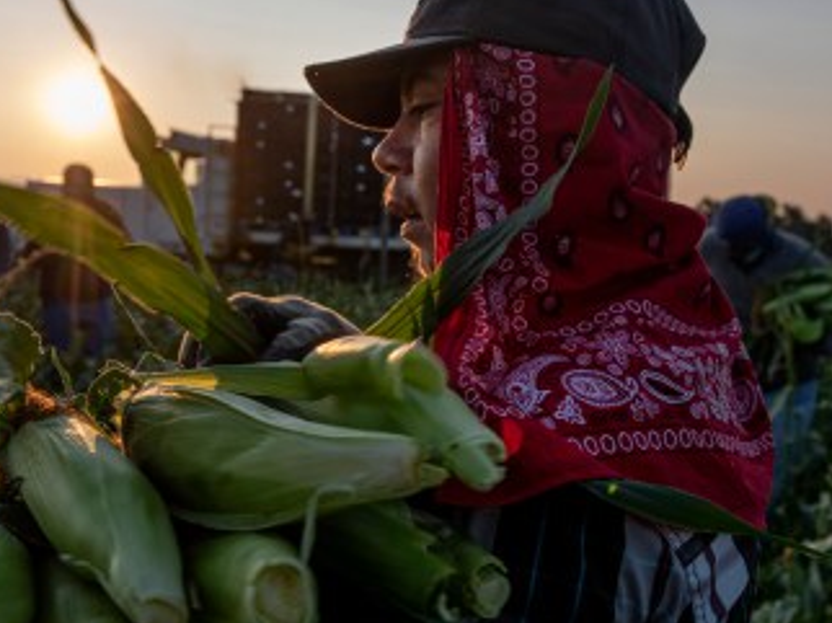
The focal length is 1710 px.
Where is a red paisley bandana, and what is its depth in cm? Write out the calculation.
Pixel: (592, 293)
Edges: (489, 45), (758, 526)
Size in pixels = sqrt((758 - 489)**2 + (526 - 45)**2) = 551 px
Physical size ~ 42.4 cm
Depth = focal length * physical size / size in pixels = 1710 * 42.4 / 551 = 131.6 cm
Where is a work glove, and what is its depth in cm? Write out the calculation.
Pixel: (280, 327)
Edges: (182, 339), (347, 319)
Size in pixels = sqrt((347 - 182)**2 + (339 - 319)**2) = 166 px
Physical size ~ 11.0 cm
Depth = focal length * physical size / size in pixels = 1710 * 11.0 / 166 = 113.3 cm
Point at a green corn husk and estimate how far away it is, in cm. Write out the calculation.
Pixel: (262, 458)
Edges: (122, 438), (440, 482)
Size in pixels = sqrt((440 - 122)**2 + (482 - 438)**2) = 321 px
Physical size ~ 17.0 cm
Depth = focal length * physical size / size in pixels = 1710 * 17.0 / 321 = 90.6 cm
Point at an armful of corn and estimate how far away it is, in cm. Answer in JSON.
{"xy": [249, 606], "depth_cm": 86.3}
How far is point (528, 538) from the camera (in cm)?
117.3
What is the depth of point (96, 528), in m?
0.877
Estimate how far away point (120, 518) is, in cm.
88.0
